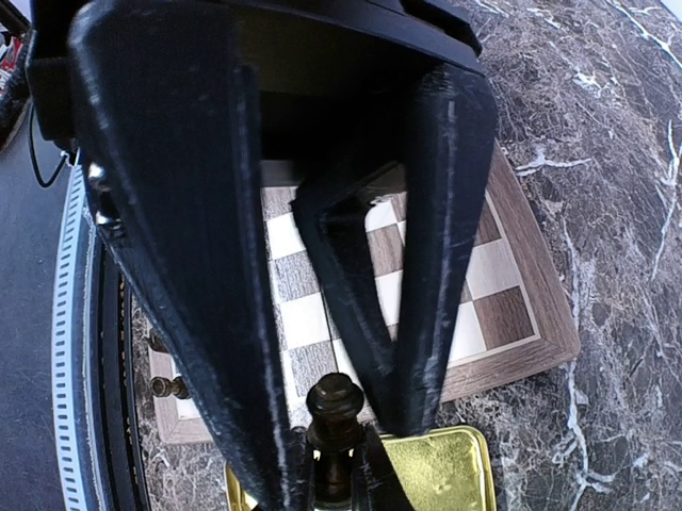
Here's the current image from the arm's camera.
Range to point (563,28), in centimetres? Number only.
28
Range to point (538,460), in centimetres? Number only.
18
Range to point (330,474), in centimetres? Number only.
7
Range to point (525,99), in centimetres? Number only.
27
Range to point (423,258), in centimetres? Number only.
7
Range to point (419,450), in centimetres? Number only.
21
